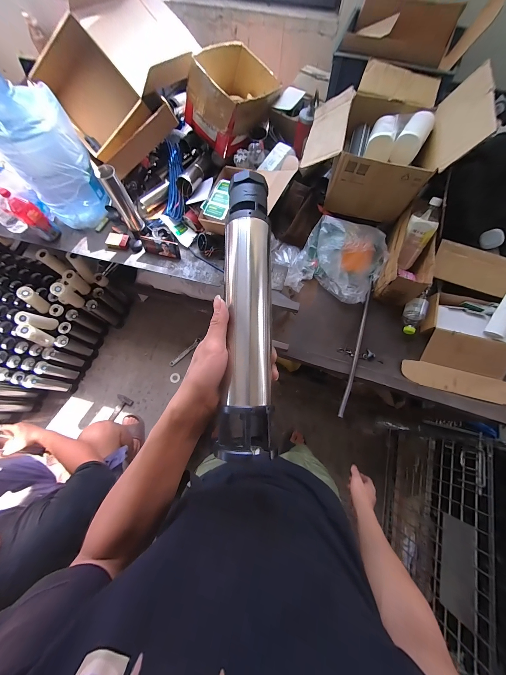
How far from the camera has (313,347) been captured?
81.7 centimetres

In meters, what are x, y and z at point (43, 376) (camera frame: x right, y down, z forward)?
(-1.088, 0.205, 1.266)

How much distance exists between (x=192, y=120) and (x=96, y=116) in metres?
0.422

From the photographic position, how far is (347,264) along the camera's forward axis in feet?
2.635

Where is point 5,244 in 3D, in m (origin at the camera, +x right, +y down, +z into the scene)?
(-1.598, -0.599, 1.568)

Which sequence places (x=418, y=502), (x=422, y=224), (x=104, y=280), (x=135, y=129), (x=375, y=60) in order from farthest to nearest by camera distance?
(x=104, y=280), (x=418, y=502), (x=135, y=129), (x=375, y=60), (x=422, y=224)

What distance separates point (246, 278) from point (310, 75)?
1292mm

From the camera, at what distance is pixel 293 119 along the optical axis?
97.3cm

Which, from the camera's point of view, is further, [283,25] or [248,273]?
[283,25]

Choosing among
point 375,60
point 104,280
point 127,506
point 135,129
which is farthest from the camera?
point 104,280

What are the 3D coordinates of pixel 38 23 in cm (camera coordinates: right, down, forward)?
(-111.8, -163.1, 126.5)

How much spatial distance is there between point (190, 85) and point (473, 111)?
921 mm

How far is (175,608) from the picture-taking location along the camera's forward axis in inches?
8.26

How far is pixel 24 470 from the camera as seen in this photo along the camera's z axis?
1.015 m

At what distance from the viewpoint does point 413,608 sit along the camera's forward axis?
13.83 inches

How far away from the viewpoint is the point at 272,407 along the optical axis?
29.4 centimetres

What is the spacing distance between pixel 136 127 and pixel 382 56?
890mm

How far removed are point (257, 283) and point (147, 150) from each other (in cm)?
107.0

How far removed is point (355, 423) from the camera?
140.4 cm

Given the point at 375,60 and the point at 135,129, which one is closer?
the point at 375,60

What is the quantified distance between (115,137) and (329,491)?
1377mm

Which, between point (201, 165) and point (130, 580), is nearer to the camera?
point (130, 580)

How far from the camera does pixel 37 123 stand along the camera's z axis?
2.637 feet
